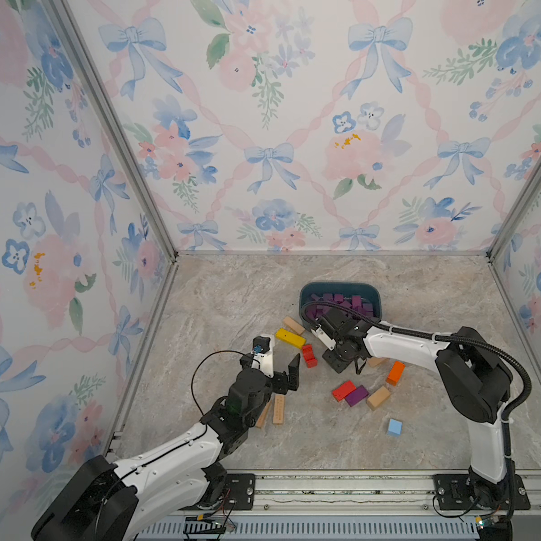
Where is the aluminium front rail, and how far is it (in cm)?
(276, 491), 77.3 cm
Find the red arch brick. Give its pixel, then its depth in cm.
(311, 361), 94.9 cm
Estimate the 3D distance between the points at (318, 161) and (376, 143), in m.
0.175
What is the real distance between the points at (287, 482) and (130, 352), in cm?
59.6
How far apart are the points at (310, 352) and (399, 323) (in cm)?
30.1
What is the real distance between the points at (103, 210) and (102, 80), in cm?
31.1
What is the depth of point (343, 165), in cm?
99.9
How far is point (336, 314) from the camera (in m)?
0.775
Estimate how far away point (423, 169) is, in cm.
101.8
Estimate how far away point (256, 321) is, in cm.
105.0
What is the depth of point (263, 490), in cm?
77.3
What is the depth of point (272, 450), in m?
0.817
